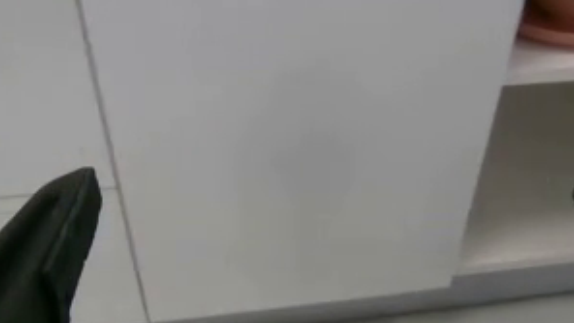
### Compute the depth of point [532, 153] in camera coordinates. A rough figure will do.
97 centimetres

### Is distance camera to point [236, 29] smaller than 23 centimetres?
nope

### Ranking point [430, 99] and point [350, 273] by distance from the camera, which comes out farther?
point [350, 273]

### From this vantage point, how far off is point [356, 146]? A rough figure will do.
65 centimetres

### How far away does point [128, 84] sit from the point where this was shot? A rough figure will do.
57 centimetres

